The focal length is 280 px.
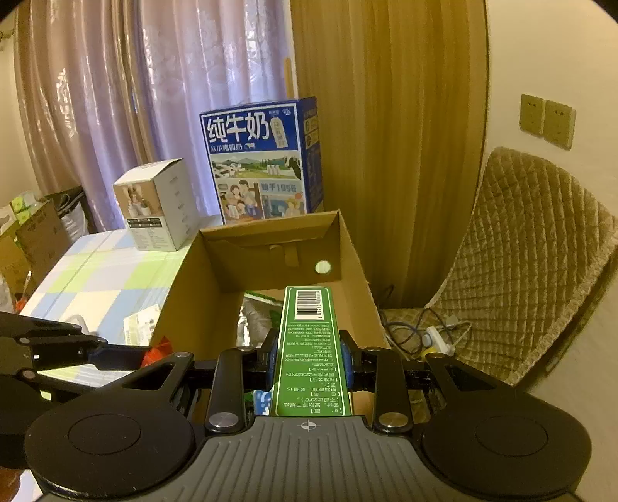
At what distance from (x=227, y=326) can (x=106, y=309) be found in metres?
0.29

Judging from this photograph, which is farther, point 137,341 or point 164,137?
point 164,137

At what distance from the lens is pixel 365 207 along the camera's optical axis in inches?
29.70

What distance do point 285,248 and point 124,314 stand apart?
332 mm

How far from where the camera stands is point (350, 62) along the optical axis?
52.8 centimetres

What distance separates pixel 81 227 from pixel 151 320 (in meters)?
1.47

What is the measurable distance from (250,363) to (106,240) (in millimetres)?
843

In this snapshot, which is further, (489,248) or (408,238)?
(408,238)

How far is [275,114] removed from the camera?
0.47m

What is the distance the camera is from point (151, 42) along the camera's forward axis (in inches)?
38.46

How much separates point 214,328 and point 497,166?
0.68 meters

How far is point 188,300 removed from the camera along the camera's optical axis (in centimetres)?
34.3

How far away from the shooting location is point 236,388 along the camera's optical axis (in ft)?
0.24

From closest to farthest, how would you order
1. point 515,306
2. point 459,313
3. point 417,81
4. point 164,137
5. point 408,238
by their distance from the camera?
point 515,306, point 417,81, point 459,313, point 408,238, point 164,137

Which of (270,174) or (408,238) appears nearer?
(270,174)

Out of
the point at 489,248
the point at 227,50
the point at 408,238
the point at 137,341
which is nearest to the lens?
the point at 137,341

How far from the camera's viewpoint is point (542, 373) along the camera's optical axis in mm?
484

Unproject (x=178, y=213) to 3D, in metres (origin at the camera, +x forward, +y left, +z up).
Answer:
(0.608, 0.295, 0.125)

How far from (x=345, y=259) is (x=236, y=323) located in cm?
18.9

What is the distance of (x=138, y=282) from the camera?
21.08 inches

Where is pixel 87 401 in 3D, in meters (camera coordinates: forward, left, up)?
(0.050, 0.054, -0.032)

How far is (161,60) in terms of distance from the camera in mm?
1059

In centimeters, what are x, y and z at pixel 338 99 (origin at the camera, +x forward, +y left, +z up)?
(58.3, -7.0, 38.7)
